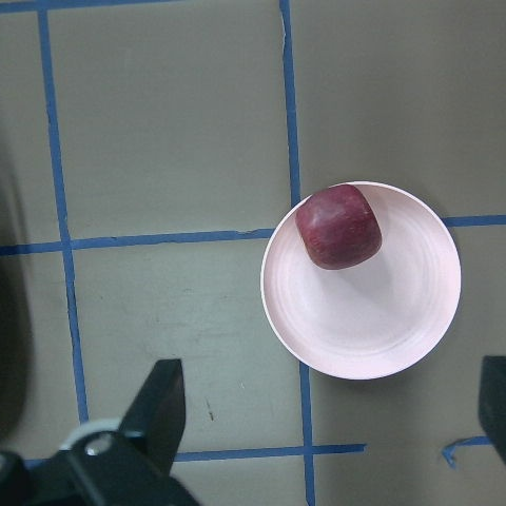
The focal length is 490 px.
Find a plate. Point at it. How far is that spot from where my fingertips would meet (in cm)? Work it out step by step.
Where the fingertips would meet: pixel (330, 370), depth ≈ 15.9 cm
Plate: pixel (361, 322), depth ≈ 51.3 cm
Ahead = object depth - fingertip depth = 51.3 - 15.9 = 35.4 cm
Right of the fingertips ≈ 5.7 cm
Down from the fingertips ≈ 3.5 cm
Straight-line distance = sqrt(ahead^2 + right^2 + down^2) = sqrt(35.4^2 + 5.7^2 + 3.5^2) = 36.0 cm
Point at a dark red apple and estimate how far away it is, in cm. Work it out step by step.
Location: (336, 224)
Opposite edges: (322, 190), (354, 264)
Span in the image = sqrt((354 - 322)^2 + (264 - 190)^2) = 81 px
Physical span ≈ 7.4 cm
Depth = focal length * physical span / span in the image = 490 * 7.4 / 81 = 44.8 cm
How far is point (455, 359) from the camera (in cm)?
52.5
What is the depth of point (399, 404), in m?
0.53
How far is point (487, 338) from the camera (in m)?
0.52
